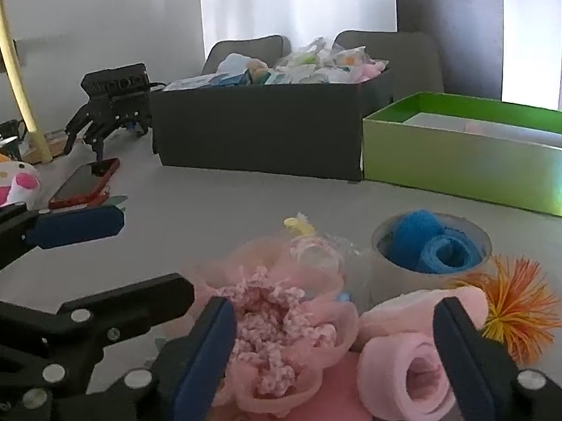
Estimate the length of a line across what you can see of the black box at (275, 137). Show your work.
Physical span ≈ 10.8 cm
Endpoints: (271, 85), (279, 173)
Span in the image = √((279 − 271)² + (173 − 85)²) = 88 px
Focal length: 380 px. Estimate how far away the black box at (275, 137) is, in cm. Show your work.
Distance from the camera = focal length × physical span / span in the image = 380 × 10.8 / 88 = 46.6 cm
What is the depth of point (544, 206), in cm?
33.8
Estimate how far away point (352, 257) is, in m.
0.290
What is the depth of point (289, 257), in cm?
19.7
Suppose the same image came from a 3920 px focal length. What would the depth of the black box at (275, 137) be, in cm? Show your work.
Distance from the camera = focal length × physical span / span in the image = 3920 × 10.8 / 88 = 481.1 cm
